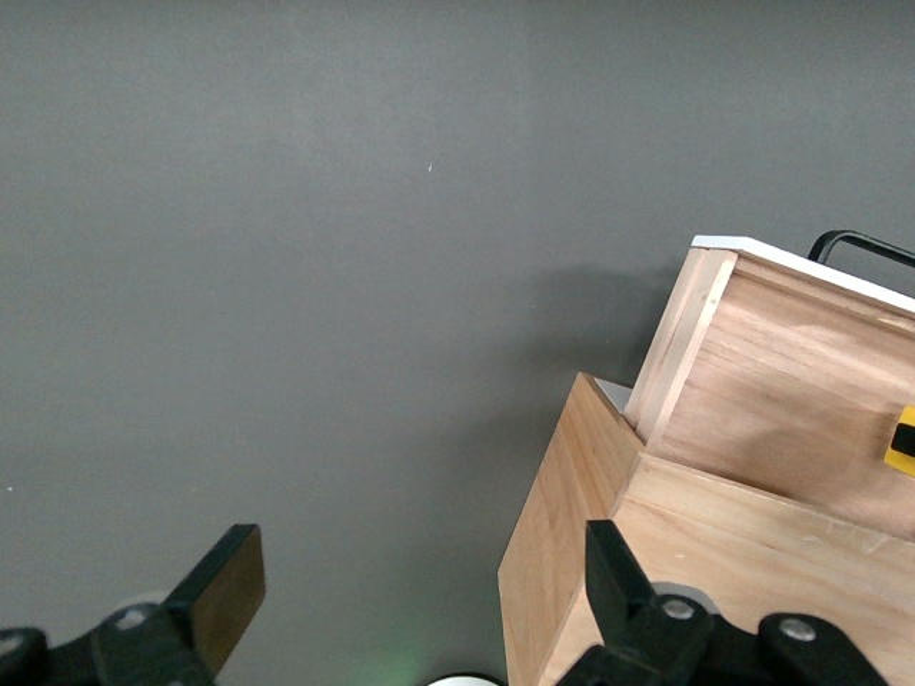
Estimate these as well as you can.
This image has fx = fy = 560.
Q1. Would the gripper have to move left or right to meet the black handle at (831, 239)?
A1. right

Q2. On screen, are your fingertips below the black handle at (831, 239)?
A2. yes

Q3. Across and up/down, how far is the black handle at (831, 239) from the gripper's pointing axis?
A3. right by 28.2 centimeters; up by 12.2 centimeters

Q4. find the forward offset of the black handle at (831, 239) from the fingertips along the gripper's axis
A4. 25.3 centimeters

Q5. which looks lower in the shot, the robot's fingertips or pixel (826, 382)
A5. the robot's fingertips

